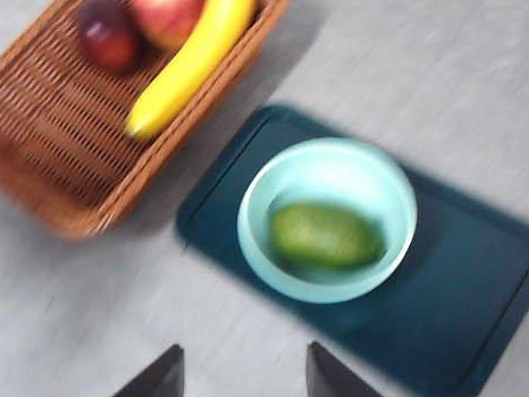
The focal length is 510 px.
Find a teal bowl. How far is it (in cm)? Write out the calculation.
Location: (327, 174)
Edge pixels: (253, 182), (402, 257)
Size in the image = sqrt((402 - 253)^2 + (257 - 182)^2) = 167 px
Actual size: about 11.9 cm
Distance from the camera = focal length * actual size / size in the image = 510 * 11.9 / 167 = 36.3 cm
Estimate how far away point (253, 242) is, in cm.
36.7
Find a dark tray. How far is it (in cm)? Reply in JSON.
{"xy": [472, 307], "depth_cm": 37.6}
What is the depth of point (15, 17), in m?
0.559
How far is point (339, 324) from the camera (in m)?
0.386
